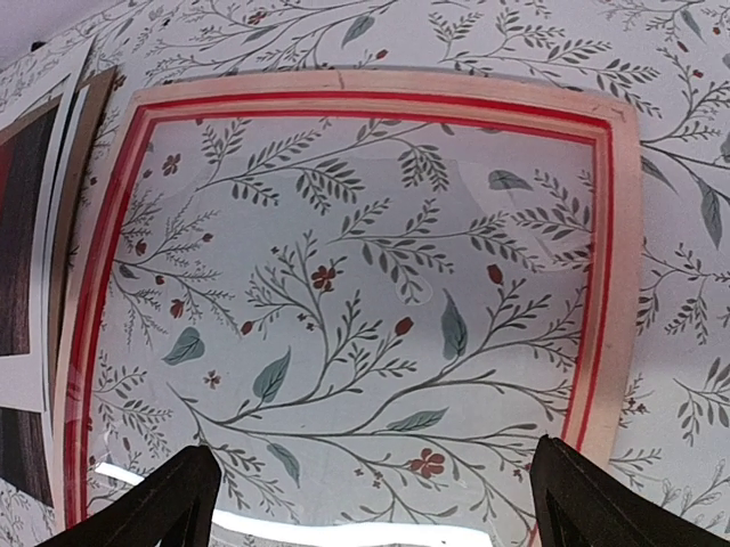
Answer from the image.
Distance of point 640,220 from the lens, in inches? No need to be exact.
approximately 6 inches
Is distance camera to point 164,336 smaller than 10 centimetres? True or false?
false
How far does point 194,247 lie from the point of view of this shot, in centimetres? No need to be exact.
approximately 22 centimetres
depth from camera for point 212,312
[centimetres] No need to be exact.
approximately 21 centimetres
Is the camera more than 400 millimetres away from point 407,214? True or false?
false
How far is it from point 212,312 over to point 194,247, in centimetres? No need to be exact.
approximately 4 centimetres
